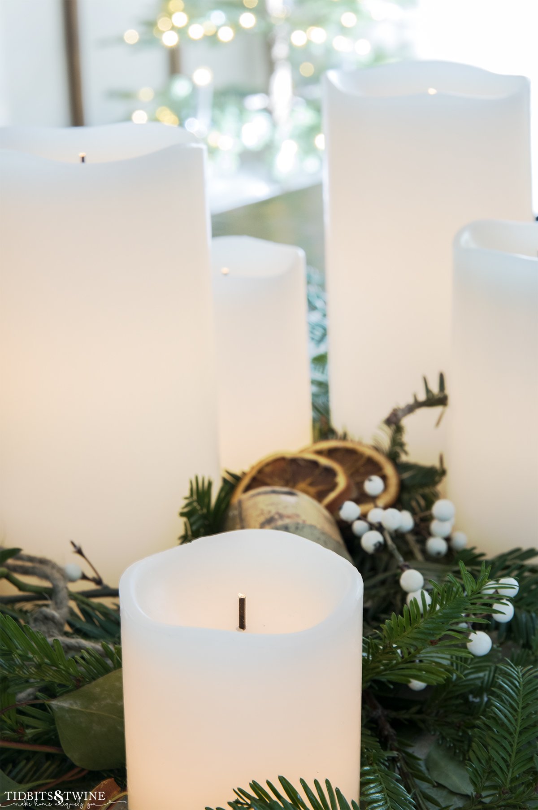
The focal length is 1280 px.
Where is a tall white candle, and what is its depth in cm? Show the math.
Pixel: (408, 224)
Edges: (363, 437), (444, 65)
Size in pixels = √((444 - 363)² + (437 - 65)²) = 381 px
Physical size ≈ 22.9 cm
Distance from the camera = focal length × physical size / size in pixels = 1280 × 22.9 / 381 = 76.9 cm
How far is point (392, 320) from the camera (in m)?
0.789
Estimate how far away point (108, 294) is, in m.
0.653
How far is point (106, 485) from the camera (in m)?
0.679
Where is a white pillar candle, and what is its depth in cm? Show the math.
Pixel: (260, 348)
Edges: (257, 240), (263, 455)
Size in pixels = √((263 - 257)² + (455 - 240)²) = 215 px
Physical size ≈ 13.4 cm
Distance from the camera = focal length × physical size / size in pixels = 1280 × 13.4 / 215 = 79.8 cm
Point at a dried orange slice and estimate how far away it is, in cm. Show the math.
Pixel: (299, 477)
Edges: (245, 473), (351, 484)
Size in pixels = √((351 - 245)² + (484 - 473)²) = 107 px
Physical size ≈ 6.0 cm
Distance from the camera = focal length × physical size / size in pixels = 1280 × 6.0 / 107 = 71.8 cm
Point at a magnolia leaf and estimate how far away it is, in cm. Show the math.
Pixel: (92, 723)
Edges: (91, 769), (95, 680)
Size in pixels = √((95 - 91)² + (769 - 680)²) = 89 px
Physical size ≈ 3.8 cm
Distance from the camera = focal length × physical size / size in pixels = 1280 × 3.8 / 89 = 54.7 cm
